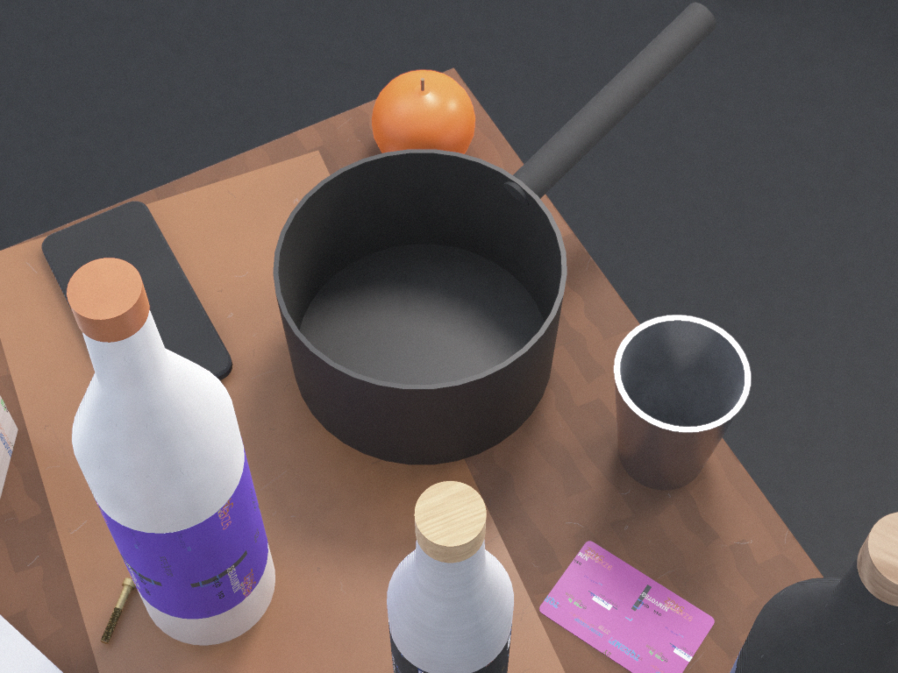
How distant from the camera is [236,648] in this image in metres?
0.818

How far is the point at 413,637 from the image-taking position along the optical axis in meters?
0.669

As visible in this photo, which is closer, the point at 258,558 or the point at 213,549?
the point at 213,549

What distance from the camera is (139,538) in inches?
27.56

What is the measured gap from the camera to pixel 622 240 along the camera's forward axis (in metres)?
2.093

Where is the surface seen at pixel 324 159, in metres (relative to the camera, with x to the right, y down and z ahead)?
(-0.086, -0.122, 1.006)

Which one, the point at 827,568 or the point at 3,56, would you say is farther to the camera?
the point at 3,56

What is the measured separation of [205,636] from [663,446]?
0.902ft

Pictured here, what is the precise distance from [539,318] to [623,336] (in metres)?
0.054

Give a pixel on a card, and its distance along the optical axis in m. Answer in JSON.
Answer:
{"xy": [625, 613], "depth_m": 0.828}

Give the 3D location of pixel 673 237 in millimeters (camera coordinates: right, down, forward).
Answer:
(324, -142, 2096)

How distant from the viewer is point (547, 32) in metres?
2.311

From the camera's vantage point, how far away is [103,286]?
1.919 feet

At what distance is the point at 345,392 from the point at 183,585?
0.146 metres

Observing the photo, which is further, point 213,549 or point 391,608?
point 213,549

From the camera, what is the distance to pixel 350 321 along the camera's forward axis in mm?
930

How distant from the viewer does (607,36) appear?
2.307 meters

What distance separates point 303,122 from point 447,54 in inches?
10.17

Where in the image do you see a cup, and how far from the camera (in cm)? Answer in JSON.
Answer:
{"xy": [675, 392], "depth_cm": 87.4}
